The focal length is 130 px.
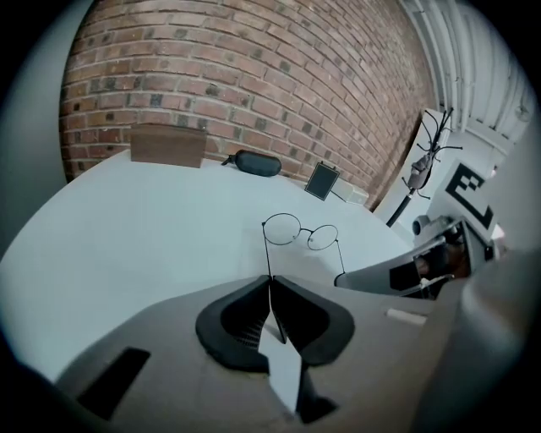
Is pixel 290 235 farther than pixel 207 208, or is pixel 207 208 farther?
pixel 290 235

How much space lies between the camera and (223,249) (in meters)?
0.160

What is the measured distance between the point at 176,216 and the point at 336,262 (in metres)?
0.289

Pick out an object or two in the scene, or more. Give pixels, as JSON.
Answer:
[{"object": "brick wall", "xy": [254, 77]}]

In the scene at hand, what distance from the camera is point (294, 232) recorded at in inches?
9.79

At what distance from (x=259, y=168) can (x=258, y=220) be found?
236 mm

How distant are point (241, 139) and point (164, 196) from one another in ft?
1.116

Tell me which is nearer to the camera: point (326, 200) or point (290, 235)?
point (290, 235)

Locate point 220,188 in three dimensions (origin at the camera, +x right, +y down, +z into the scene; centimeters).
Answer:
(-11.4, -5.7, 27.6)

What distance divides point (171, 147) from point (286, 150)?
1.372ft

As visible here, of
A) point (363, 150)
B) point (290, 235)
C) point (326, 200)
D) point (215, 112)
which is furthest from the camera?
point (363, 150)

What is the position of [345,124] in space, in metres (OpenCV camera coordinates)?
(0.372, -0.441, 0.507)

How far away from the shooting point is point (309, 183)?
1.511 feet

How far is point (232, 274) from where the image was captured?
13.8 centimetres

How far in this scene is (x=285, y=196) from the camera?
0.366 m

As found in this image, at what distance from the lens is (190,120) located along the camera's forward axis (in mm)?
316

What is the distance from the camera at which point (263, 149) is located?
1.536 feet

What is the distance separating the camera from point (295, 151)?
1.708 feet
